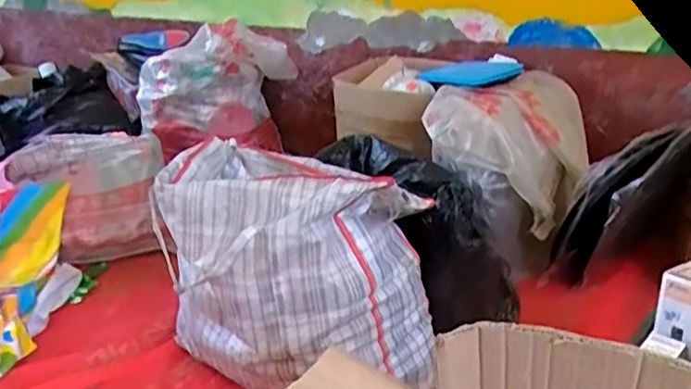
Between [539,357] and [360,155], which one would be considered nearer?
[539,357]

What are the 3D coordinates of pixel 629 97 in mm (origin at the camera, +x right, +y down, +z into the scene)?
(803, -274, 1741)

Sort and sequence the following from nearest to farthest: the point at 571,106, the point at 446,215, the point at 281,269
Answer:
the point at 281,269 < the point at 446,215 < the point at 571,106

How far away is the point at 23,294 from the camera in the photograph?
141.0cm

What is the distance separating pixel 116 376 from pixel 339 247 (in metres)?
0.628

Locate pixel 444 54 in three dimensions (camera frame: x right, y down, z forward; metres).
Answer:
(0.309, -0.440, 1.930)

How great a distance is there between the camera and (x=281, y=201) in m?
0.952

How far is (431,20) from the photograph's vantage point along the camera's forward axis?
1900 millimetres

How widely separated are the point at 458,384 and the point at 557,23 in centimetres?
139.6

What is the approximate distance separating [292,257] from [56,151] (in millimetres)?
1078

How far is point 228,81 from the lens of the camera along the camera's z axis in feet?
6.104

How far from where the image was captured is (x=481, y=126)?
1.408 metres

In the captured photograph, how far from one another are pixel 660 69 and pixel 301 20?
3.669ft

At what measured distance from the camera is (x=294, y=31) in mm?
2057

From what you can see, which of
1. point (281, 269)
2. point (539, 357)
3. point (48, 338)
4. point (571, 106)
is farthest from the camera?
point (571, 106)

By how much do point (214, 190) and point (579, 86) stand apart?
4.074 ft

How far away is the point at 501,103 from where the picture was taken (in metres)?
1.524

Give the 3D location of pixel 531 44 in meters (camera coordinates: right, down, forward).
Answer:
(0.526, -0.424, 1.744)

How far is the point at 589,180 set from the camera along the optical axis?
1.347 m

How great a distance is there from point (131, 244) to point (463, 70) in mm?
1026

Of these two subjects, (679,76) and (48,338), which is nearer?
(48,338)

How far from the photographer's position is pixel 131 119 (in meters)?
2.147

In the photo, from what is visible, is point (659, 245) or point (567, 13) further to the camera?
point (567, 13)
